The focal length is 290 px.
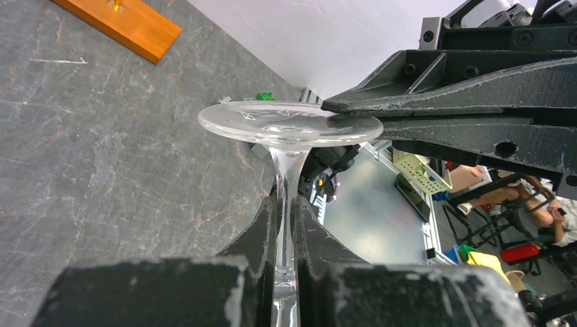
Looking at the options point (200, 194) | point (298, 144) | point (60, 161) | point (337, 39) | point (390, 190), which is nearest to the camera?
point (298, 144)

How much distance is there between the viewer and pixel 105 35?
0.50 meters

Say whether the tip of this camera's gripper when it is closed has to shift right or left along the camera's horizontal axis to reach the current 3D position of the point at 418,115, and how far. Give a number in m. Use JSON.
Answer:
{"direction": "right", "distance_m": 0.055}

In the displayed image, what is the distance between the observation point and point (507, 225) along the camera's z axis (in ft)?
9.53

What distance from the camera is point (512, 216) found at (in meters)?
2.82

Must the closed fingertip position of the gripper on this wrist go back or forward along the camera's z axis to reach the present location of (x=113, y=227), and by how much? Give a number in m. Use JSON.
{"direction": "forward", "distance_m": 0.221}

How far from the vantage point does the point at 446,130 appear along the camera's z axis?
0.12m

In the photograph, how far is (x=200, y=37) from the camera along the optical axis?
2.187 ft

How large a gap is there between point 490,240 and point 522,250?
28.4 cm

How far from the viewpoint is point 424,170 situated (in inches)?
37.36

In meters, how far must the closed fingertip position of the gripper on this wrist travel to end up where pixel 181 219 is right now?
0.33

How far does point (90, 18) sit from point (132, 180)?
29.8 cm

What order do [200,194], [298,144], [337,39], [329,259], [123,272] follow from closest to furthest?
[123,272]
[329,259]
[298,144]
[200,194]
[337,39]

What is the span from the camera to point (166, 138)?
1.578 feet

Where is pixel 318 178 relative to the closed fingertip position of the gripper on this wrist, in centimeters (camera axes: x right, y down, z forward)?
(6.1, 1.3, 53.5)

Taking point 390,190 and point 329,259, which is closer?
point 329,259

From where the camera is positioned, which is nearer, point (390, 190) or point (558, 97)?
point (558, 97)

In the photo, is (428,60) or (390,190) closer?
(428,60)

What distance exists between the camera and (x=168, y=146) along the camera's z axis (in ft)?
1.56

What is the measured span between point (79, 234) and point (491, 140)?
0.41 meters

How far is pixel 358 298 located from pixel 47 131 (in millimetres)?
476

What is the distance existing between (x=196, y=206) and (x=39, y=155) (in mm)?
205

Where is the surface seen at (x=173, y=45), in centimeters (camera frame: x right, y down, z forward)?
(-24.4, -24.2, 59.8)

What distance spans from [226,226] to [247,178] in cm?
11.0

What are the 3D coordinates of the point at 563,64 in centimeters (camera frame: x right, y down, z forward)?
(10.5, -3.9, 11.3)

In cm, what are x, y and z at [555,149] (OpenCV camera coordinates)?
(11.1, -0.6, 12.4)

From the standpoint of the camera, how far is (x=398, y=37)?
2.334 ft
